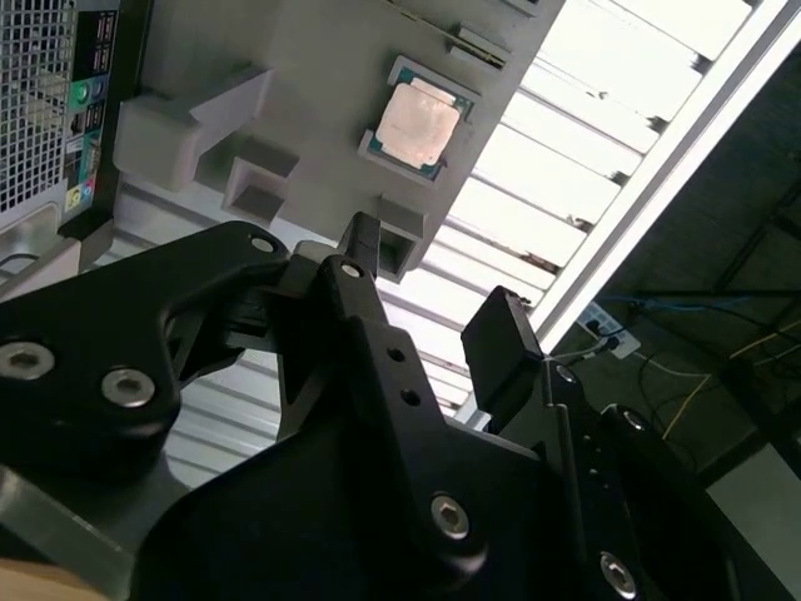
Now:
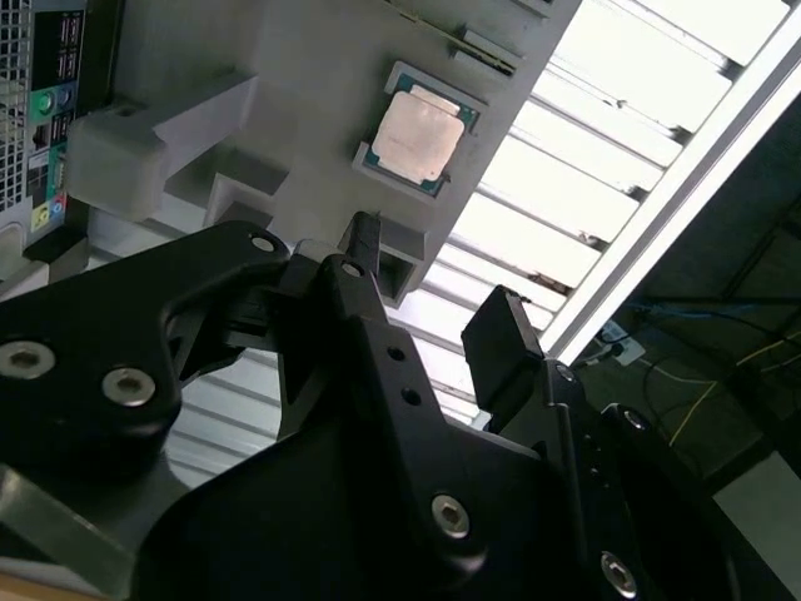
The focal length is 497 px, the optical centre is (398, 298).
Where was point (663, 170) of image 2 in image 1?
[642, 157]
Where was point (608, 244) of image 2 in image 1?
[593, 226]
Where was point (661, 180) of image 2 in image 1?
[640, 166]
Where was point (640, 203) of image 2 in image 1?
[621, 187]
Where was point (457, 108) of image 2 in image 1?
[453, 98]
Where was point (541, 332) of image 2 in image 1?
[532, 310]
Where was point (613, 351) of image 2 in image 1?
[609, 344]
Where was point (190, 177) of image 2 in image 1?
[210, 163]
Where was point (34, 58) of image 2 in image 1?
[75, 52]
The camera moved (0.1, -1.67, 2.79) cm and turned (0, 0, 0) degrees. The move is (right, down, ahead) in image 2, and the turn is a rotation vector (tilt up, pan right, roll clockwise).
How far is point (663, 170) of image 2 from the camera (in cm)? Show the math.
Match in image 1: (642, 157)
Lens distortion: small
Corrected for the turn = (642, 157) rotated by (0, 0, 0) degrees = (642, 157)
Shift in x = 642 - 663 = -21 px
Pixels from centre = 642 - 398 = 244 px
Depth = (focal length · move right - pixels from centre · move ahead) / shift = (497 · 0.1 - 244 · 2.79) / (-21) = (49.7 - 680.76) / (-21) = -631.06 / (-21) = 30.1 cm
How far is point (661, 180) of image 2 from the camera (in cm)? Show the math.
Match in image 1: (640, 166)
Lens distortion: small
Corrected for the turn = (640, 166) rotated by (0, 0, 0) degrees = (640, 166)
Shift in x = 640 - 661 = -21 px
Pixels from centre = 640 - 398 = 242 px
Depth = (focal length · move right - pixels from centre · move ahead) / shift = (497 · 0.1 - 242 · 2.79) / (-21) = (49.7 - 675.18) / (-21) = -625.48 / (-21) = 29.8 cm
